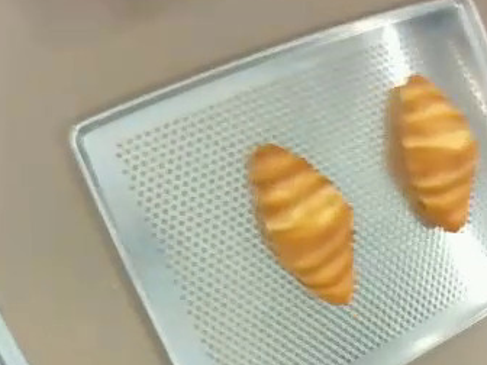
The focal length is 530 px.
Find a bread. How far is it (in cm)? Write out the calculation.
Pixel: (305, 215)
Edges: (268, 144), (347, 302)
Apparent size = sqrt((347 - 268)^2 + (302 - 144)^2) = 177 px
Physical size: about 14.6 cm
Depth = focal length * physical size / apparent size = 530 * 14.6 / 177 = 43.7 cm
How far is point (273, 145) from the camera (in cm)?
41.3
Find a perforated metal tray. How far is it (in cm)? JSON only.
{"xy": [265, 355], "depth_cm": 44.8}
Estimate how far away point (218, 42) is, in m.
0.42
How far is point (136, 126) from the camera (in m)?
0.40
